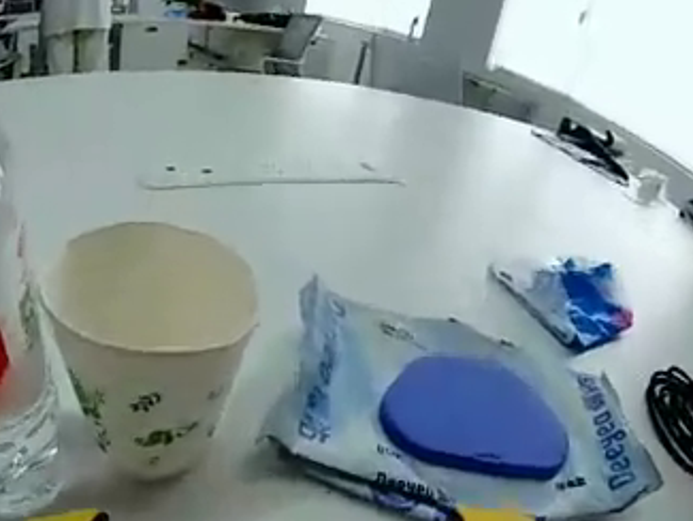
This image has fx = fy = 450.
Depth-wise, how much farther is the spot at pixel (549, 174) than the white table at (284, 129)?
around 0.257 m
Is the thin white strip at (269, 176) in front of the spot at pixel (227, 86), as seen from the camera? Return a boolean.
true
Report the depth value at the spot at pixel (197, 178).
around 0.390 m
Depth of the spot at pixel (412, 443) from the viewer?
around 0.189 m
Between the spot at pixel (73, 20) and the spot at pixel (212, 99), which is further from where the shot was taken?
the spot at pixel (73, 20)
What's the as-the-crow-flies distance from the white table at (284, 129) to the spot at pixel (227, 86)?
around 0.261 m
